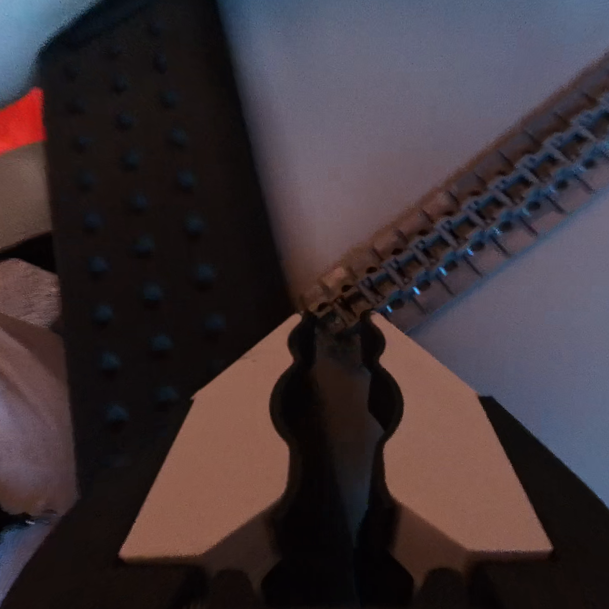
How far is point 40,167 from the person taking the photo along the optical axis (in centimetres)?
38.0

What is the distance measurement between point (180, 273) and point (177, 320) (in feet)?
0.062

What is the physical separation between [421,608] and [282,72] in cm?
22.0

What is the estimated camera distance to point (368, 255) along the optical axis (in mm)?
169

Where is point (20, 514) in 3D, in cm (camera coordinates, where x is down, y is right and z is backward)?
(9.4, -12.2, -18.6)

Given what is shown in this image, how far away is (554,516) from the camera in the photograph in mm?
61

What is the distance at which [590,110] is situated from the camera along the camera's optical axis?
15.3 centimetres

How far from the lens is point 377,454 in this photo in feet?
0.253

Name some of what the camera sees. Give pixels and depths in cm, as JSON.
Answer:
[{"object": "black studded plate", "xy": [148, 205], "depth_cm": 18.7}, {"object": "strip", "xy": [546, 199], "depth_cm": 15.1}]

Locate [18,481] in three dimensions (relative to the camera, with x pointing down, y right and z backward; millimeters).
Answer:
(84, -129, -197)

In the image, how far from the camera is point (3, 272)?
1.328 m

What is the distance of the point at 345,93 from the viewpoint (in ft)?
0.644

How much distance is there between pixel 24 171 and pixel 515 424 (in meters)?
0.430

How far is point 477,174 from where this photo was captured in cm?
16.3
